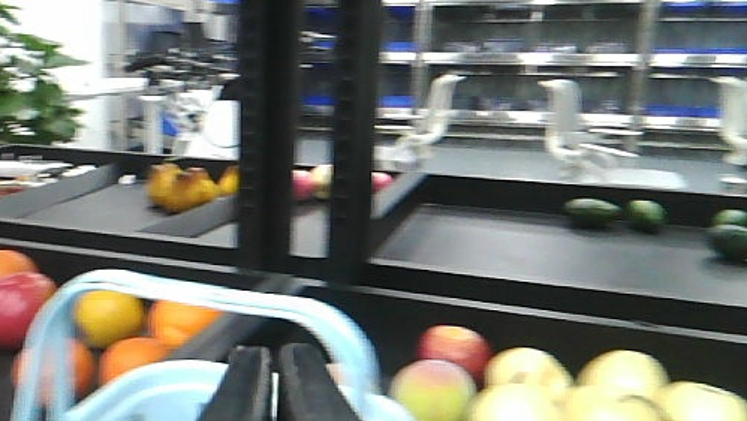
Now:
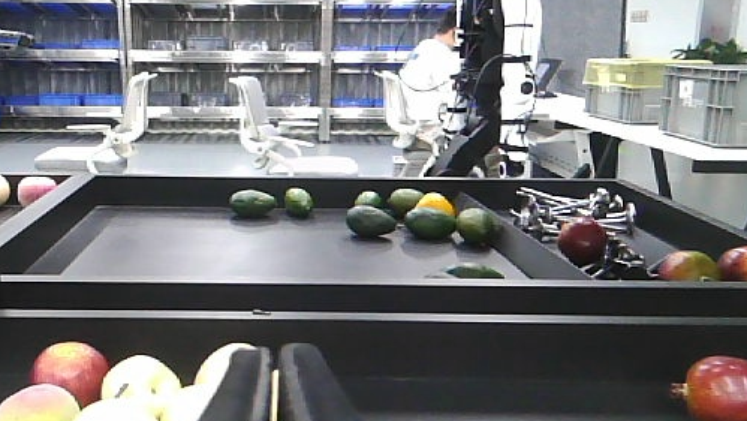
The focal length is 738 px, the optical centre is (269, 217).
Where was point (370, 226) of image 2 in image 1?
[741, 248]
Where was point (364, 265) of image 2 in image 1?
[743, 288]
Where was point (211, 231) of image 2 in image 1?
[550, 237]
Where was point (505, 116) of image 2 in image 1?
out of view
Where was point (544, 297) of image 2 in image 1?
out of view
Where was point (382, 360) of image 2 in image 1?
out of view
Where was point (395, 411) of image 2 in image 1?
out of view
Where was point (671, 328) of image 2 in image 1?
out of view
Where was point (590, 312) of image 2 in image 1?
out of view
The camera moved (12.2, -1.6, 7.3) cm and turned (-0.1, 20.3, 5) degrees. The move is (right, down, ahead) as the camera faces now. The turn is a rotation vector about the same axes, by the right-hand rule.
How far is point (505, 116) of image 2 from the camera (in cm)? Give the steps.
Match in image 1: out of view, so can't triangulate
Estimated depth ≈ 239.1 cm
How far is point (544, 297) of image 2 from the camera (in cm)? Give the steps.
Match in image 1: out of view, so can't triangulate
Estimated depth ≈ 91.2 cm
